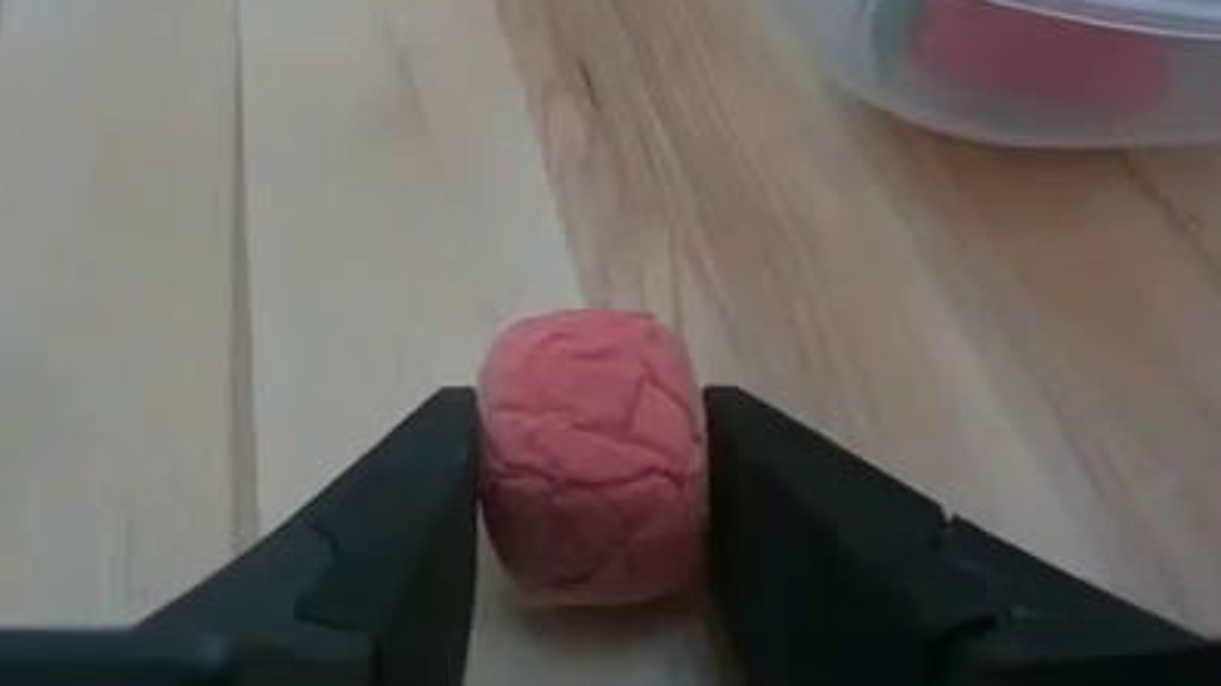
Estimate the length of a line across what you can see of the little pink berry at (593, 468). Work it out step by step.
True size ≈ 2.9 cm
Opposite edges: (587, 309), (599, 605)
Size in pixels = √((599 - 587)² + (605 - 309)²) = 296 px
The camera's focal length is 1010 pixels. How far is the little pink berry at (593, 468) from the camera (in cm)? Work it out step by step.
Depth = focal length · true size / size in pixels = 1010 · 2.9 / 296 = 9.9 cm
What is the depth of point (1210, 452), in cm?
11.0
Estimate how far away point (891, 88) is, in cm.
13.4
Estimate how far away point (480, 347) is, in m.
0.128
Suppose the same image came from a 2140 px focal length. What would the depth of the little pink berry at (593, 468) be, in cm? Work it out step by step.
Depth = focal length · true size / size in pixels = 2140 · 2.9 / 296 = 21.0 cm
